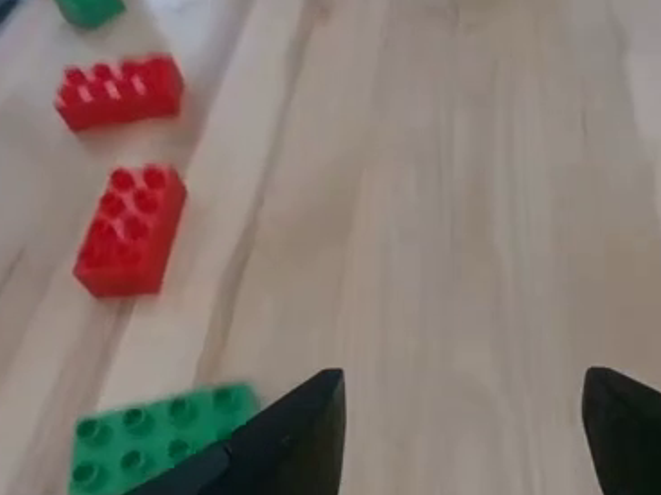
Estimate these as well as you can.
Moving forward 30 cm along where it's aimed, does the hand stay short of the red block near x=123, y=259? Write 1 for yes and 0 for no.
0
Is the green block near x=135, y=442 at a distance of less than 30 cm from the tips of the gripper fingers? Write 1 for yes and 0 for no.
1
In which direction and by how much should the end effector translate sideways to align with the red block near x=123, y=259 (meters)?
0.130 m left
